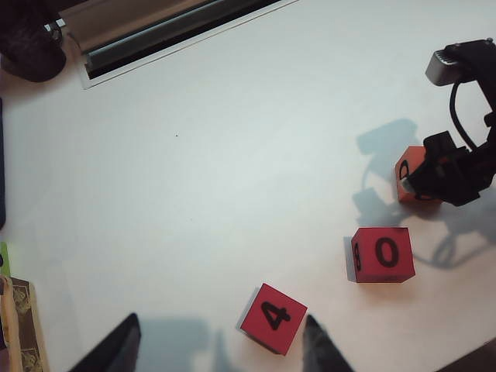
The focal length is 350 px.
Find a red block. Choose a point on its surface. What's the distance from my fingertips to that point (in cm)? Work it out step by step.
Where the fingertips would meet: pixel (220, 327), depth ≈ 9.5 cm
Red block: pixel (274, 317), depth ≈ 35.2 cm
Forward = object depth - fingertip depth = 35.2 - 9.5 = 25.7 cm
Right of the fingertips ≈ 2.9 cm
Down from the fingertips ≈ 9.2 cm
Distance = √(forward² + right² + down²) = √(25.7² + 2.9² + 9.2²) = 27.5 cm
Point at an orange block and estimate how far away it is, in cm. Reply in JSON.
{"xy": [414, 155], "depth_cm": 40.8}
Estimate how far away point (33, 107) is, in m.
0.556
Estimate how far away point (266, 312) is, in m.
0.354
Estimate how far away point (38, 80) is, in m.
0.573
